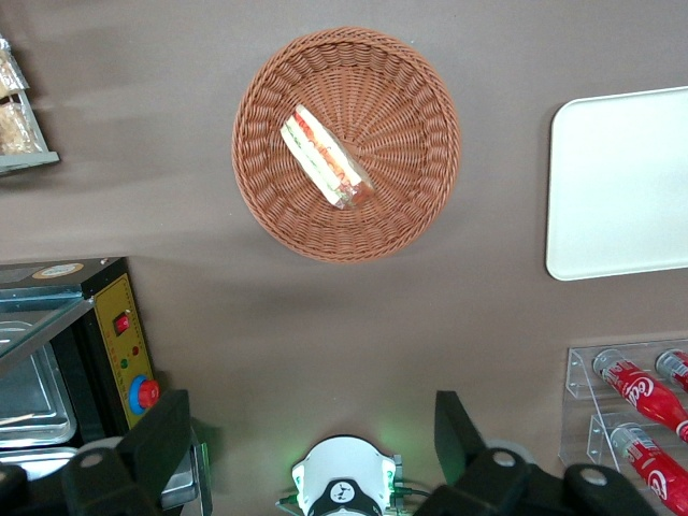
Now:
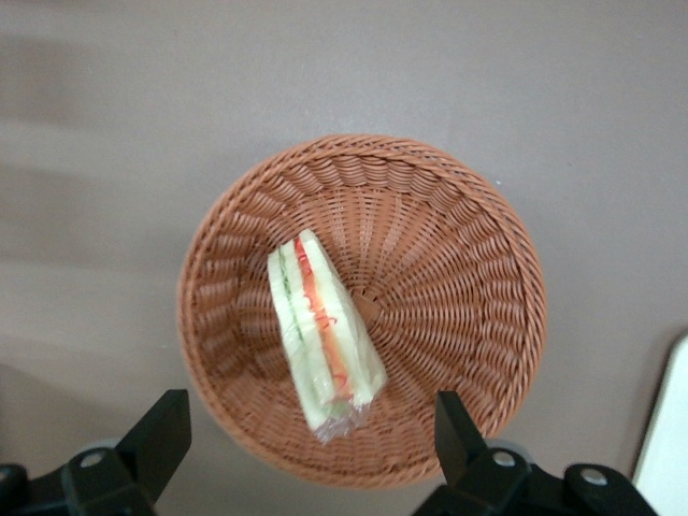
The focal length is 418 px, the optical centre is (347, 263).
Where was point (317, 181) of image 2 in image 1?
[297, 72]
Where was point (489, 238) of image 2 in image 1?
[411, 77]
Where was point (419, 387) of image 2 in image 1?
[397, 191]
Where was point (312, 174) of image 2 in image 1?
[292, 68]
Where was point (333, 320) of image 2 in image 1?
[329, 148]
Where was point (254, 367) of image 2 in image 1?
[291, 208]
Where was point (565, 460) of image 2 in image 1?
[503, 215]
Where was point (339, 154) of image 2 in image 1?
[305, 48]
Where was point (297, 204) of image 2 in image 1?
[288, 93]
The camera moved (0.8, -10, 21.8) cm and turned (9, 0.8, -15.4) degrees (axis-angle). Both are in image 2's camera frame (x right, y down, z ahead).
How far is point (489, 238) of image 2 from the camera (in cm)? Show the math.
Match in image 1: (411, 77)
Lens distortion: small
Corrected for the turn = (411, 77) rotated by (-9, -0.8, 15.4) degrees = (438, 172)
Disparity in y = 172 - 238 = -66 px
Pixels from centre = 172 - 263 = -91 px
Depth = (focal length * move down - pixels from centre * move ahead) / disparity = (418 * (-10) - (-91) * 21.8) / (-66) = (-4180 - (-1983.8)) / (-66) = -2196.2 / (-66) = 33.3 cm
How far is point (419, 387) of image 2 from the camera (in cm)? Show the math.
Match in image 1: (397, 191)
Lens distortion: small
Corrected for the turn = (397, 191) rotated by (-9, -0.8, 15.4) degrees = (399, 271)
Disparity in y = 271 - 387 = -116 px
Pixels from centre = 271 - 263 = 8 px
Depth = (focal length * move down - pixels from centre * move ahead) / disparity = (418 * (-10) - 8 * 21.8) / (-116) = (-4180 - 174.4) / (-116) = -4354.4 / (-116) = 37.5 cm
